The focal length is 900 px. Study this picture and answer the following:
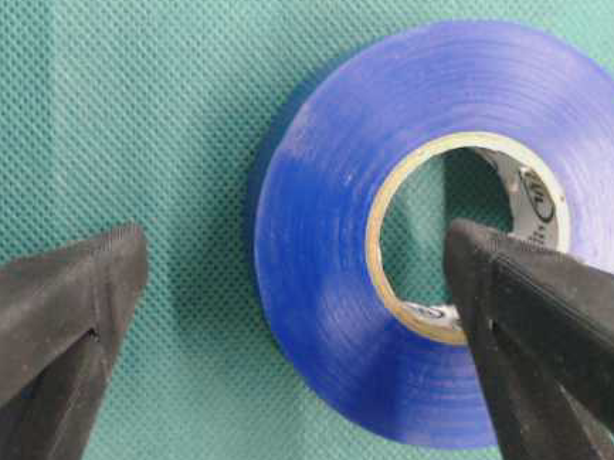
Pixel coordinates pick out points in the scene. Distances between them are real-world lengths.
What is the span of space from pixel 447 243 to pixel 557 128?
2.7cm

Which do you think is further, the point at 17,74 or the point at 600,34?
the point at 600,34

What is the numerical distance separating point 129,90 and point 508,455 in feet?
0.288

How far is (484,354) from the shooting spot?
0.472ft

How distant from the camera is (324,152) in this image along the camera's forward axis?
0.150m

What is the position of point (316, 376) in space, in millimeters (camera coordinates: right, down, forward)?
(2, 25, 155)

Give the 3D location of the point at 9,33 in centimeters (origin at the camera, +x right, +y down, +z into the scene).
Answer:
(-5.2, -3.4, 15.3)

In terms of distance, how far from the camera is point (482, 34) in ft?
0.501

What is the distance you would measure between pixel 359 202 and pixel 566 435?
0.049 meters

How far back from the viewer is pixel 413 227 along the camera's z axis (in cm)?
17.4

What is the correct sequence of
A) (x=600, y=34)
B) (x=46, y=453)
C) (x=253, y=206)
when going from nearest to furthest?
(x=46, y=453) → (x=253, y=206) → (x=600, y=34)

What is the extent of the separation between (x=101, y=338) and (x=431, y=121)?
0.066m

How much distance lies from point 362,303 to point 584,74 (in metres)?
0.055

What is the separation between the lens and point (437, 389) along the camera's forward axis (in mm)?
160

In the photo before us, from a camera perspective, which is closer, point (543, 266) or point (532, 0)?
point (543, 266)

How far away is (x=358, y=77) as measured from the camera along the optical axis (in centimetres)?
14.9

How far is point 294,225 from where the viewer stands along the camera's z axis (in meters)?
0.151

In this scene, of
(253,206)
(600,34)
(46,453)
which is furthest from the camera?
(600,34)

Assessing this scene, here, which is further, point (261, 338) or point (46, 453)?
point (261, 338)

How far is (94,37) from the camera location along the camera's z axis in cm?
15.7

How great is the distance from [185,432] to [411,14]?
3.49 inches

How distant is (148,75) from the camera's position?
160mm

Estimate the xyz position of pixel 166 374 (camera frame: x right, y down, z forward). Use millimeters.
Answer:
(-26, 27, 167)
